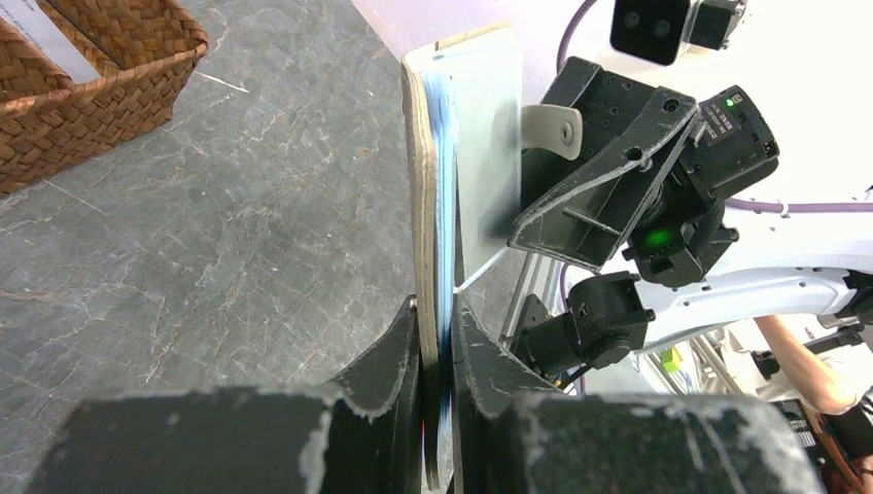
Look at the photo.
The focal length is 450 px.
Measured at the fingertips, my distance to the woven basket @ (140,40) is 311 millimeters.
